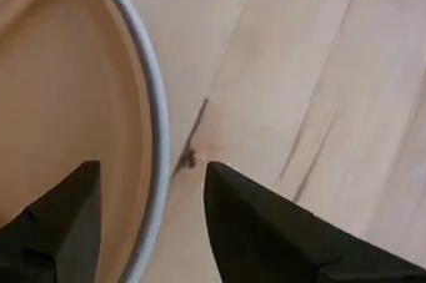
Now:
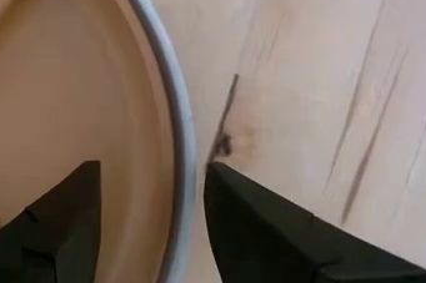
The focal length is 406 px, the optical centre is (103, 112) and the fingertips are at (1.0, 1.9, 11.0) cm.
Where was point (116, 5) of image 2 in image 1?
[116, 28]
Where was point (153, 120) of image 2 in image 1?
[137, 131]
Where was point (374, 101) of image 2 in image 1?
[315, 135]
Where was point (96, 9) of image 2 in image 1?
[96, 28]
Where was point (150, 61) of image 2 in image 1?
[140, 80]
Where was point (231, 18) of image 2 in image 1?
[208, 49]
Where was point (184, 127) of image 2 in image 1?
[162, 139]
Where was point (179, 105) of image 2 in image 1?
[159, 120]
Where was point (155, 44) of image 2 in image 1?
[145, 65]
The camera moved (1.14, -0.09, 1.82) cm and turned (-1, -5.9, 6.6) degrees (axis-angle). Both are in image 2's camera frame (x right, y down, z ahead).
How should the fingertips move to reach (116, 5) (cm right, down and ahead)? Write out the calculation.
In image 1: (116, 28)
Lens distortion: small
With the camera's turn undone = (116, 28) rotated by (1, 5.9, -6.6) degrees = (148, 17)
Shift in x = 148 - 116 = 32 px
Pixels from centre = 148 - 103 = 45 px
Depth = (focal length × move right - pixels from centre × move ahead) / shift = (406 × 1.14 - 45 × 1.82) / 32 = (462.84 - 81.9) / 32 = 380.94 / 32 = 11.9 cm
Right of the camera = (x - centre x) × depth / focal length = (116 - 103) × 11.9 / 406 = 0.4 cm
Down from the camera = (y - centre y) × depth / focal length = (5 - 112) × 11.9 / 406 = -3.1 cm
Offset = (right, down, depth) - fingertips = (0.4, -3.1, 11.9) - (1.0, 1.9, 11.0) = (-0.6, -5.0, 0.9) cm
Is that point where the fingertips would close? no
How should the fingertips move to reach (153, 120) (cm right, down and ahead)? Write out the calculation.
In image 1: (137, 131)
Lens distortion: small
With the camera's turn undone = (137, 131) rotated by (1, 5.9, -6.6) degrees = (181, 118)
Shift in x = 181 - 153 = 28 px
Pixels from centre = 181 - 103 = 78 px
Depth = (focal length × move right - pixels from centre × move ahead) / shift = (406 × 1.14 - 78 × 1.82) / 28 = (462.84 - 141.96) / 28 = 320.88 / 28 = 11.5 cm
Right of the camera = (x - centre x) × depth / focal length = (153 - 103) × 11.5 / 406 = 1.4 cm
Down from the camera = (y - centre y) × depth / focal length = (120 - 112) × 11.5 / 406 = 0.2 cm
Offset = (right, down, depth) - fingertips = (1.4, 0.2, 11.5) - (1.0, 1.9, 11.0) = (0.4, -1.7, 0.5) cm
Is that point where the fingertips would close? maybe
